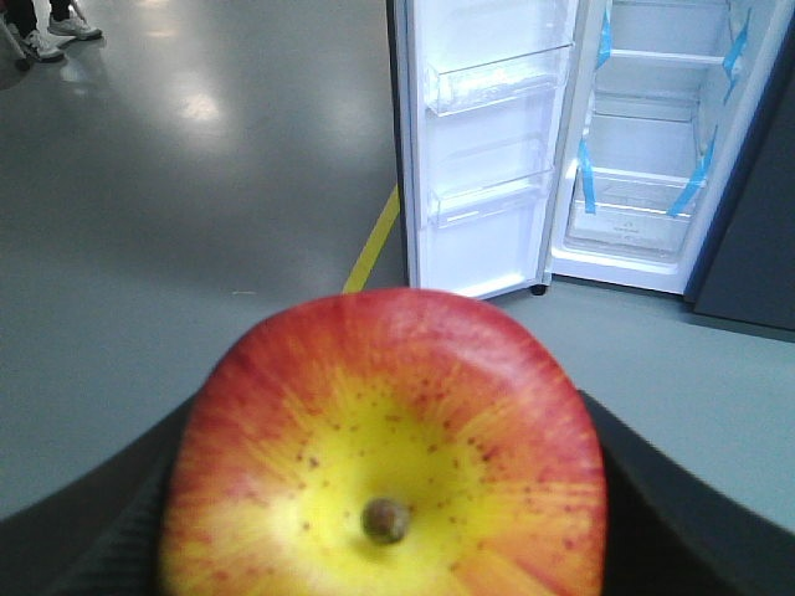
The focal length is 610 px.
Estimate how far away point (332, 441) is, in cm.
8.5
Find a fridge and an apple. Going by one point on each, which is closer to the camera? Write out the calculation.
Fridge: at (573, 130), depth: about 137.8 cm
Apple: at (388, 441), depth: about 8.7 cm
Comparison: 8.7 < 137.8
Answer: apple
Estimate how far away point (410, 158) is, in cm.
123.5
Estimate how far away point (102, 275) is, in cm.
189.1
